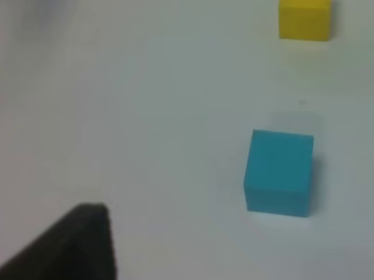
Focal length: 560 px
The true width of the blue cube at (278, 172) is 4.0 centimeters.
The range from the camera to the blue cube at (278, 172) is 34.1 centimeters.
